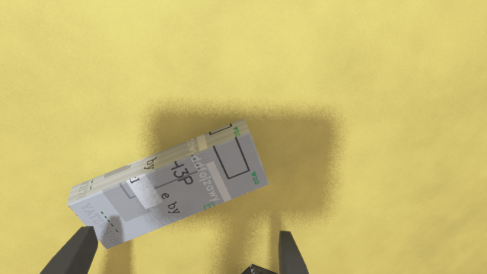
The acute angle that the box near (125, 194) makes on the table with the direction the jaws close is 19 degrees.
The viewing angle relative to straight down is 35 degrees.
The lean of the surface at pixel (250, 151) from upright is 89 degrees.
